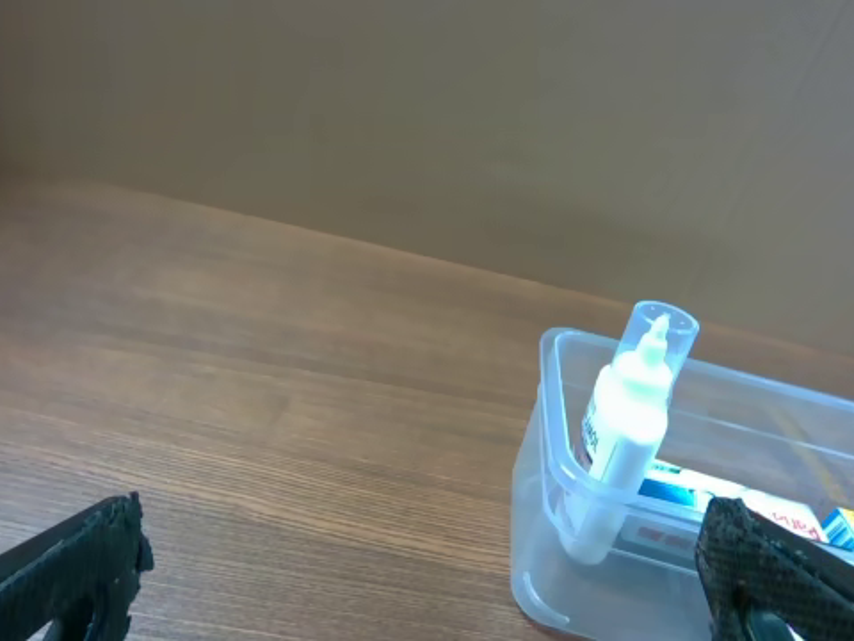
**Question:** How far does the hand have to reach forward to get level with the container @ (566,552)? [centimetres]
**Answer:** 10.5 centimetres

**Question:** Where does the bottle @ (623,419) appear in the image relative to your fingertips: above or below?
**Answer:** above

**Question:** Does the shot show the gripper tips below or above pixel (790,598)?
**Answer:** above

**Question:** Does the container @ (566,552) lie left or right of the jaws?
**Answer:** right

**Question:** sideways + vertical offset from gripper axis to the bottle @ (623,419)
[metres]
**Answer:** right by 0.090 metres; down by 0.080 metres

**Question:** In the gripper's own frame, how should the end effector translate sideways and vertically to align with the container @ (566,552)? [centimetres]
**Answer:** right by 6.1 centimetres; down by 12.2 centimetres

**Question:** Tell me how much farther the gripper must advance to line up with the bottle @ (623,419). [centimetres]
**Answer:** 14.2 centimetres

